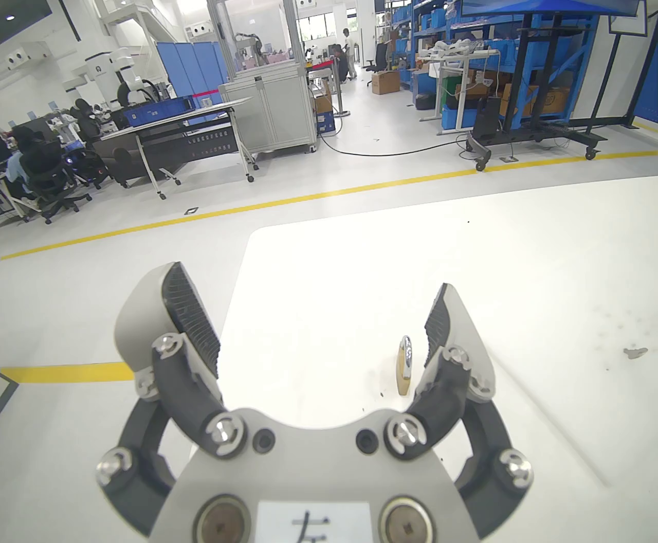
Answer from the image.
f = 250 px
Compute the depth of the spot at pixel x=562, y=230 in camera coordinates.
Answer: 38 centimetres
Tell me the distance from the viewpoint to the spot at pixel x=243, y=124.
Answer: 274 centimetres
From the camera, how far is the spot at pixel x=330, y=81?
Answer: 411 centimetres
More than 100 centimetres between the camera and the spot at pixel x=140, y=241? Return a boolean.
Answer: true
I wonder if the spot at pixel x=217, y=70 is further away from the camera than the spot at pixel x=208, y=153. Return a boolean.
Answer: true
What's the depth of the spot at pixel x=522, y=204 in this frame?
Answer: 44 centimetres
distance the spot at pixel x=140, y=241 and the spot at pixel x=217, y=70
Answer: 360 centimetres
